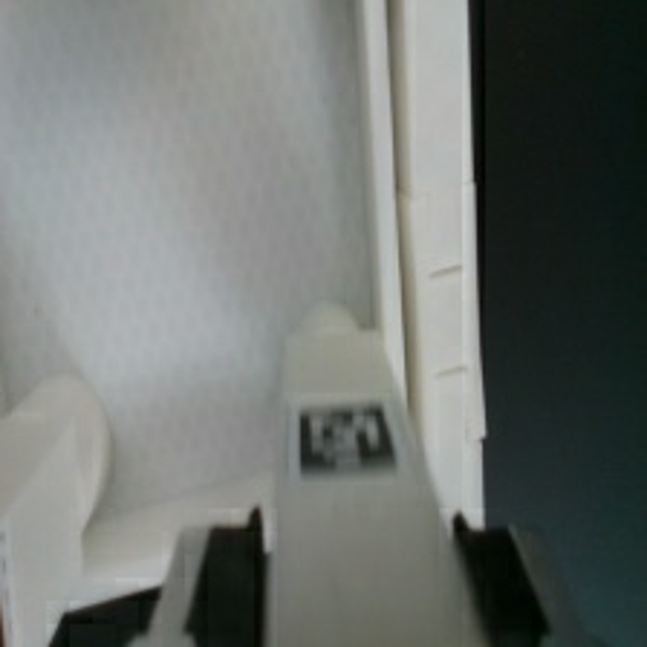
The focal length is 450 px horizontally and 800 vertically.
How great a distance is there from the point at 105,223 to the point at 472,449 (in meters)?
0.14

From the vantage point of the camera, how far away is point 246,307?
7.12 inches

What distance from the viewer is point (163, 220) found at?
17.4 cm

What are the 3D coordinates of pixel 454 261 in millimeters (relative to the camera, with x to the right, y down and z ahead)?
(43, -11, 155)

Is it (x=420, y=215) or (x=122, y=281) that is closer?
(x=420, y=215)

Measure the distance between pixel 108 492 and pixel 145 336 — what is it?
4.1cm

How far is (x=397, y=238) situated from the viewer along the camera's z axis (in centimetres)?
16.1

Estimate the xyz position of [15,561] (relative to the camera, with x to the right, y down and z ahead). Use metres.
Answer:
(-0.086, 0.038, 0.125)

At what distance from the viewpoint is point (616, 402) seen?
19.9 centimetres

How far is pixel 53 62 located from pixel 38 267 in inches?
1.71

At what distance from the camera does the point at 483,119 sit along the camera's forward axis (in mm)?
179

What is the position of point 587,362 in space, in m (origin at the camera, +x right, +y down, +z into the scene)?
(0.111, 0.011, 0.195)

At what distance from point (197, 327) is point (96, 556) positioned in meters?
0.06

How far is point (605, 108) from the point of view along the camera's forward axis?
18.2cm

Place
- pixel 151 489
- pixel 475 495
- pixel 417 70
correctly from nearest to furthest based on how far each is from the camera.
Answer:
pixel 417 70 < pixel 475 495 < pixel 151 489

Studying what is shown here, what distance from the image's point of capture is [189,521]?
0.18 meters

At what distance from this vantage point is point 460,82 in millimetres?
147

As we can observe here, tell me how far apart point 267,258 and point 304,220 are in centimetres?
1.7

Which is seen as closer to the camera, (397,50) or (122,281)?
(397,50)

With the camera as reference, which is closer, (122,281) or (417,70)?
(417,70)

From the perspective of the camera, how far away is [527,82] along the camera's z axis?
0.18 meters

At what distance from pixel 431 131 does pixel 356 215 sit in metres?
0.04

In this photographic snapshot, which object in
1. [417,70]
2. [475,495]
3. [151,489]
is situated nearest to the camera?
[417,70]
